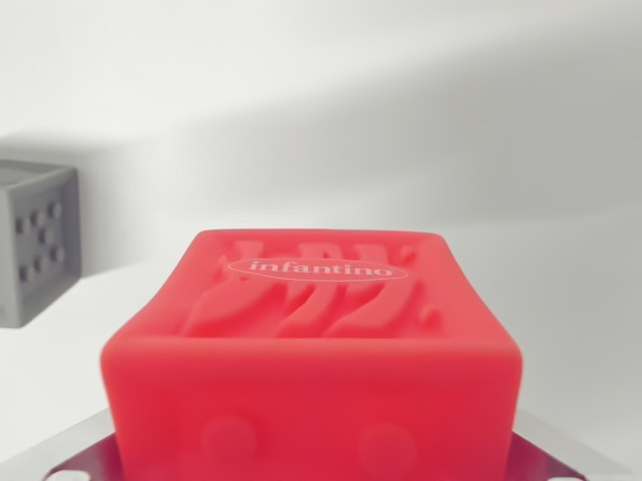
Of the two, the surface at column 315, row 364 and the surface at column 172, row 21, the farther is the surface at column 172, row 21.
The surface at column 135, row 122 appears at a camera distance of 22.4 centimeters.
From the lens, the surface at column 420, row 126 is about 22.4 centimeters away.
